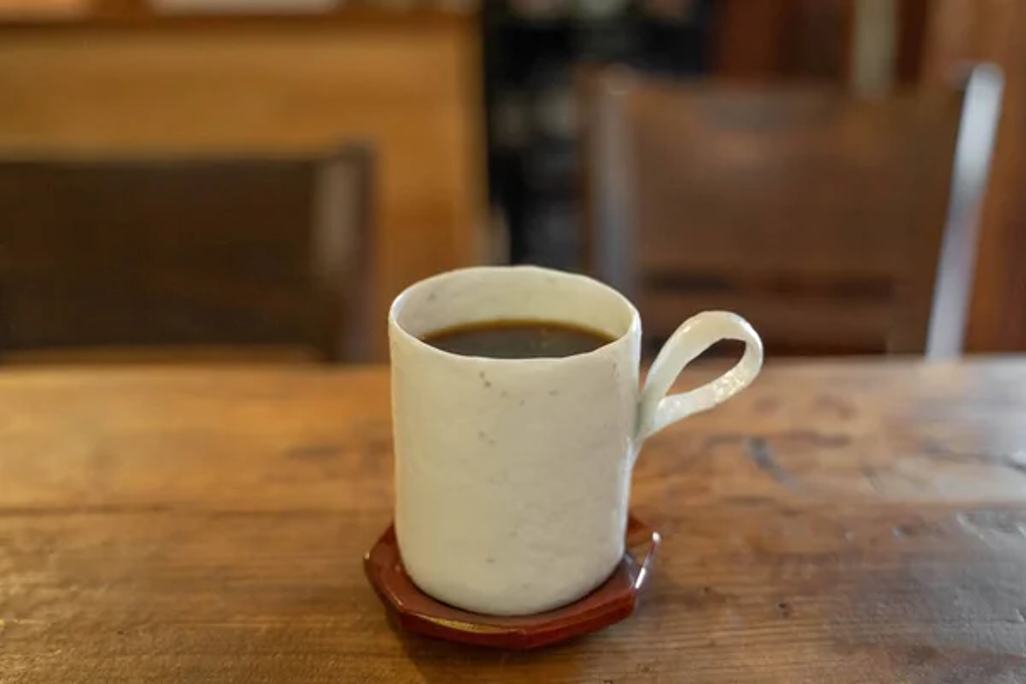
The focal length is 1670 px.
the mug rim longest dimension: 82 millimeters
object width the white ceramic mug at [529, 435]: 92 millimeters
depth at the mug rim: 576 millimeters
